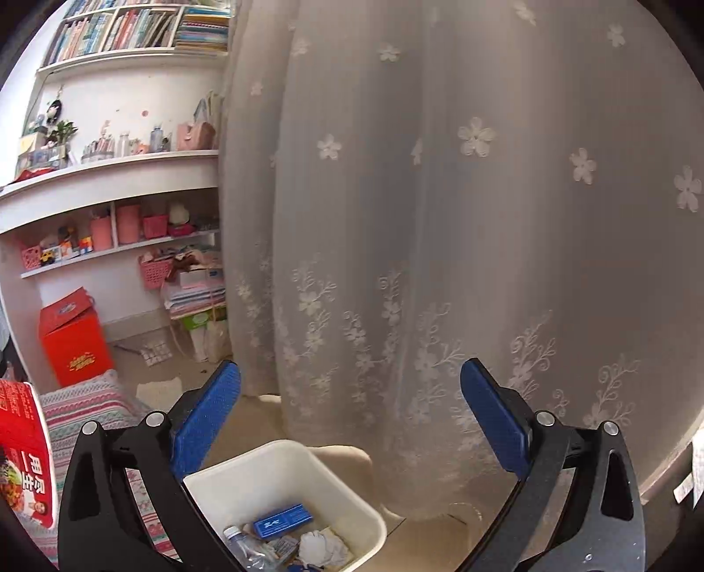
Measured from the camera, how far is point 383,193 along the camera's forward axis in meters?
0.373

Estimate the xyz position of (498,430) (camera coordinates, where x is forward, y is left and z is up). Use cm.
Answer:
(7.2, -4.9, -4.8)

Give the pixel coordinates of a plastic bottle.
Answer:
[247,546]

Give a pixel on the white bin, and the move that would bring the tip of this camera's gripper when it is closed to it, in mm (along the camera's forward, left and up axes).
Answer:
[281, 479], offset (223, 117, -279)

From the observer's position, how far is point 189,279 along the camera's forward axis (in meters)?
0.799

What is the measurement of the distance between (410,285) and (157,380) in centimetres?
93.8

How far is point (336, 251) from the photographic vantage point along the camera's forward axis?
415 mm

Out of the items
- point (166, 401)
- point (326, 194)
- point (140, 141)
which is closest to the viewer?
point (326, 194)

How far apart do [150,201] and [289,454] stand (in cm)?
107.2

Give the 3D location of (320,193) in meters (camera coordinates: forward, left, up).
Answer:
(0.389, 0.048, 0.141)

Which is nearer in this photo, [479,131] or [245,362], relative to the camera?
[479,131]

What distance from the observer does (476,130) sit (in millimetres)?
194

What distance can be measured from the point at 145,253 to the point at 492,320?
1.275 m

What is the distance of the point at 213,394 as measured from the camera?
0.269 ft

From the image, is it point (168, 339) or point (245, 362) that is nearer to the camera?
point (245, 362)

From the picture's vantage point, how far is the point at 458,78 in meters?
0.191

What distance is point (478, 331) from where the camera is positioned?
0.249m

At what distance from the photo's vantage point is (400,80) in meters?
0.306

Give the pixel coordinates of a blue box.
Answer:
(281, 521)

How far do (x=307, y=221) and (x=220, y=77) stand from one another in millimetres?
1160
